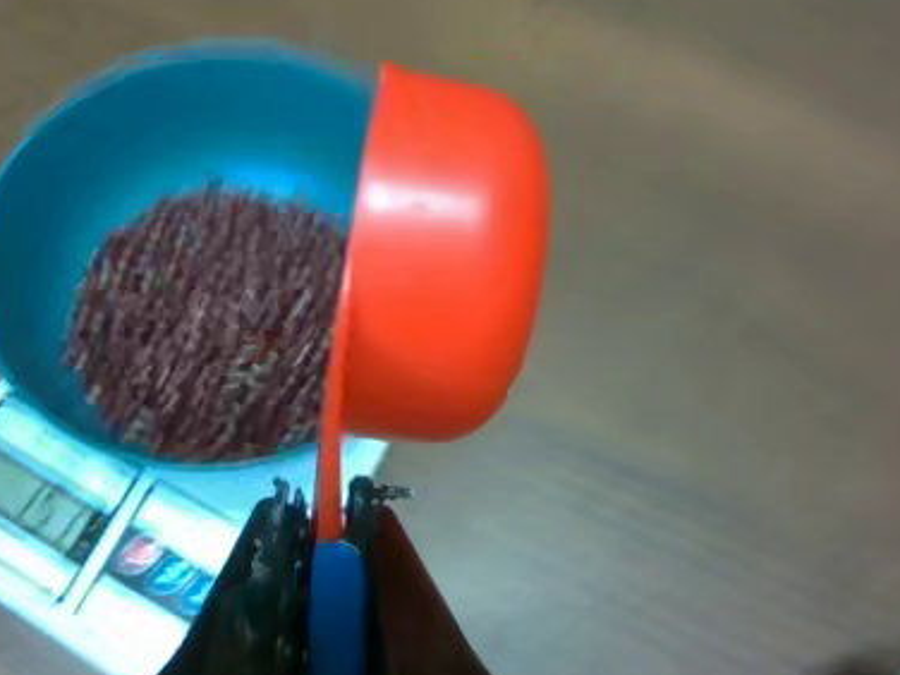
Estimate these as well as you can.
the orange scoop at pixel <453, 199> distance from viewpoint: 10.8 cm
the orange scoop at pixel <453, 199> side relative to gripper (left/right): right
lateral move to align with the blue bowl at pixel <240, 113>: left by 4.7 cm
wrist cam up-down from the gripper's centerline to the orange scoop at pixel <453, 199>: up by 3.3 cm
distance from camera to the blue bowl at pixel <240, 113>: 32.6 cm
